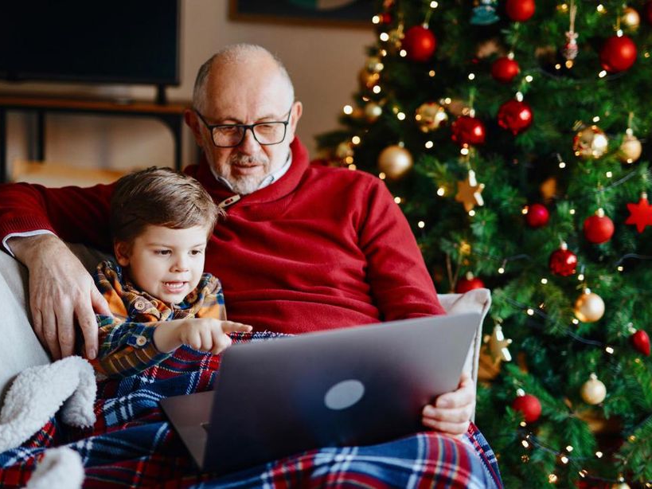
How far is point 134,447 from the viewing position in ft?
3.86

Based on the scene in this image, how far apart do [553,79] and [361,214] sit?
787mm

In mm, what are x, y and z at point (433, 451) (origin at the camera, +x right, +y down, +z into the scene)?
(158, 304, 1115)

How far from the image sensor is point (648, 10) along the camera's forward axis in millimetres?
2118

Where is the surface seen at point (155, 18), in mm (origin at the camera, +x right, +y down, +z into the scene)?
(-755, -1000, 3336)

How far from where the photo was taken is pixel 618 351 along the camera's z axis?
2163 mm

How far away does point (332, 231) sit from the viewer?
5.60ft

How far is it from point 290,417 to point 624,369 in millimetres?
1417

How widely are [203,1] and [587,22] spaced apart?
2213mm

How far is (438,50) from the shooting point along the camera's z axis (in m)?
2.19

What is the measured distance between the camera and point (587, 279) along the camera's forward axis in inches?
83.1

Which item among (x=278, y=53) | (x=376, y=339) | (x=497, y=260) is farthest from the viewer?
(x=278, y=53)

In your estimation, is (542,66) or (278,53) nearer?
(542,66)

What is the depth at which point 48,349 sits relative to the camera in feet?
4.53

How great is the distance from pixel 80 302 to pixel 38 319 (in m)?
0.09

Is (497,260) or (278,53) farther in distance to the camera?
(278,53)

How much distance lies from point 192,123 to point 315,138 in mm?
1074

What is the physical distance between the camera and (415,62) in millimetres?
2297

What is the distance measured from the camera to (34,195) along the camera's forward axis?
65.1 inches

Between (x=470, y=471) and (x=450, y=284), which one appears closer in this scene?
(x=470, y=471)

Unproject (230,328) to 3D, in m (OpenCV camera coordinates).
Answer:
(-0.14, 0.12, 1.12)

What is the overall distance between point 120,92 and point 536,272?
2.41 m

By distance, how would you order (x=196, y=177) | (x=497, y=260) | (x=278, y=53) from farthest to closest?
(x=278, y=53) → (x=497, y=260) → (x=196, y=177)
